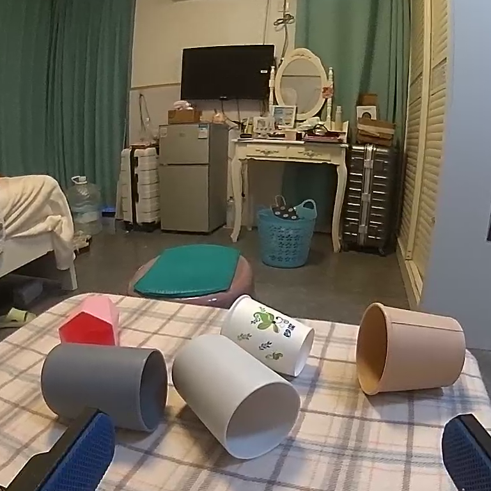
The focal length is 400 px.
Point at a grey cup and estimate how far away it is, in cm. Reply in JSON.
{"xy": [122, 381], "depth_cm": 28.3}
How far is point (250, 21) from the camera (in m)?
2.435
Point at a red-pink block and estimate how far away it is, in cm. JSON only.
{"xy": [94, 323], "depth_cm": 37.7}
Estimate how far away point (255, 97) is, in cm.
264.1
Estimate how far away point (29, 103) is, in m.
2.705
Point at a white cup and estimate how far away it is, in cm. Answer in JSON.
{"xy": [261, 413], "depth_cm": 31.1}
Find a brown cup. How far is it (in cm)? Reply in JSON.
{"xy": [403, 350], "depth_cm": 33.4}
